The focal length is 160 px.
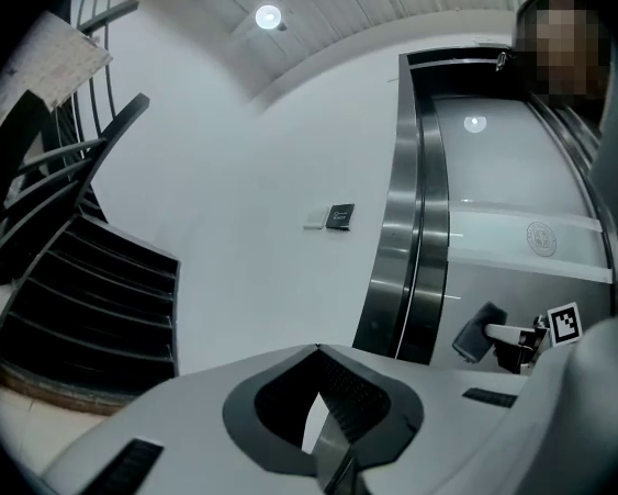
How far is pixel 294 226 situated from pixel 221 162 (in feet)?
5.756

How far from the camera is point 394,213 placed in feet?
1.282

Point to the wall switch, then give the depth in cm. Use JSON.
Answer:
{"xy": [340, 216], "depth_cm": 53.6}

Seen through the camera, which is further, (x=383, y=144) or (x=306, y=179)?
(x=306, y=179)

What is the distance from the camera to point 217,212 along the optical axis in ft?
4.102

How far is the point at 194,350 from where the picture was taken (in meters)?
0.750

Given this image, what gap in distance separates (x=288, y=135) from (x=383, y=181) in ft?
3.541

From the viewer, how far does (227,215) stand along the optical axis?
109.7 cm

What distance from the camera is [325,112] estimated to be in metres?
1.109

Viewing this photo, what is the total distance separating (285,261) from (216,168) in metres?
1.856

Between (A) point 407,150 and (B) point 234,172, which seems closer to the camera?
(A) point 407,150

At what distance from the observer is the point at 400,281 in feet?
1.036

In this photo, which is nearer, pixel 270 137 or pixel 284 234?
pixel 284 234

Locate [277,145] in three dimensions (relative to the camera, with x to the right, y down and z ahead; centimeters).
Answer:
(-26.3, -82.1, 121.7)

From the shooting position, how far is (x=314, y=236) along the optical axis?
22.60 inches

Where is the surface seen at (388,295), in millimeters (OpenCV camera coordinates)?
(166, 102, 317)

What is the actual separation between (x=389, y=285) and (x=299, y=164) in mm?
812

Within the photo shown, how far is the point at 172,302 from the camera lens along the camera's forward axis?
1.172 meters
